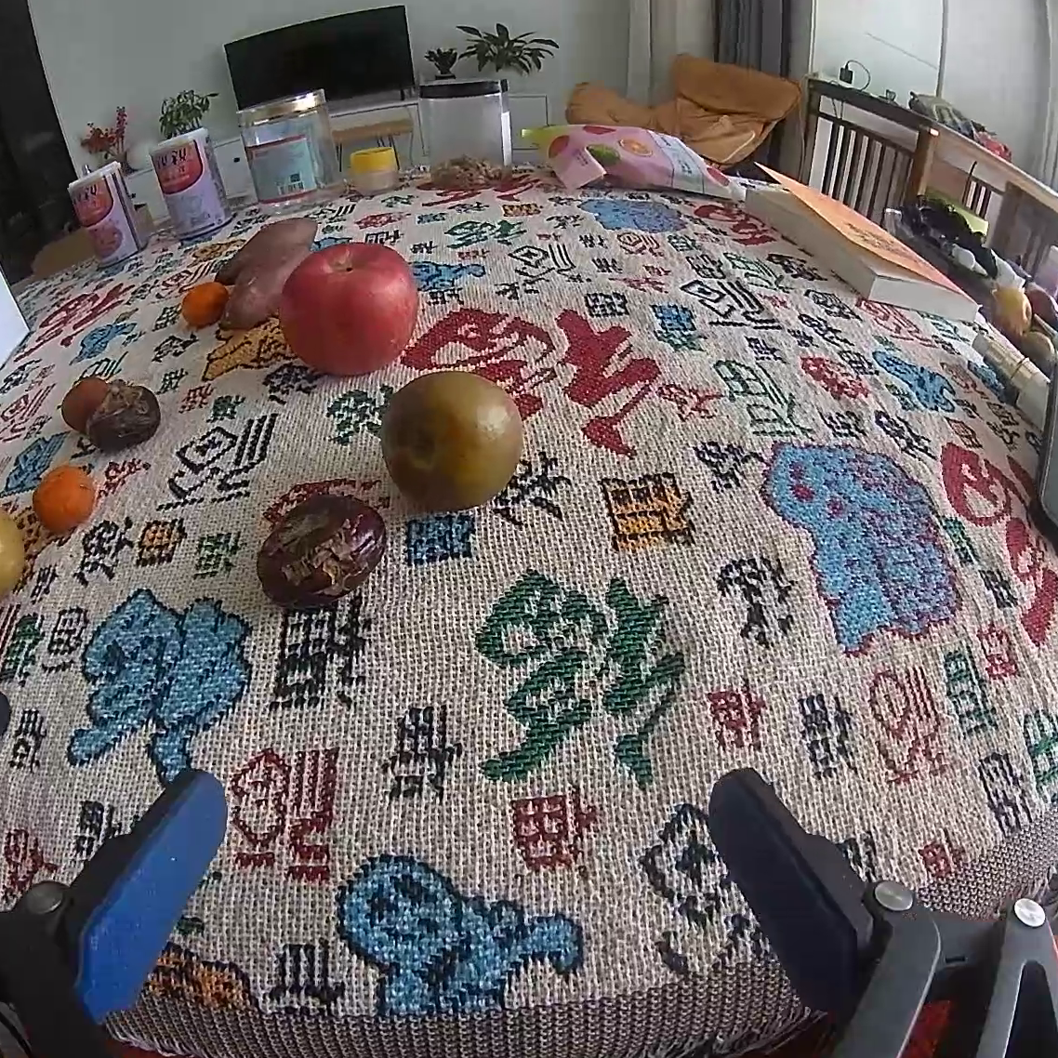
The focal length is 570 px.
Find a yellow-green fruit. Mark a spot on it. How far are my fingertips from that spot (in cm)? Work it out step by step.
Where the fingertips would meet: pixel (468, 765), depth ≈ 12.9 cm
Yellow-green fruit: pixel (453, 431), depth ≈ 17.1 cm
Forward = object depth - fingertip depth = 17.1 - 12.9 = 4.2 cm
Right of the fingertips ≈ -0.4 cm
Down from the fingertips ≈ -9.1 cm
Straight-line distance = √(forward² + right² + down²) = √(4.2² + (-0.4)² + (-9.1)²) = 10.0 cm
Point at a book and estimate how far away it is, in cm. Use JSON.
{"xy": [881, 268], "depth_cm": 27.8}
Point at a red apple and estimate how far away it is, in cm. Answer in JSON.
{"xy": [350, 306], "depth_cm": 22.0}
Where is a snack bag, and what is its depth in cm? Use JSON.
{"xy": [582, 154], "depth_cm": 38.8}
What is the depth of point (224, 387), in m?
0.267
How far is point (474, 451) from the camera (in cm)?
17.3
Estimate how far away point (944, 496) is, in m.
0.188
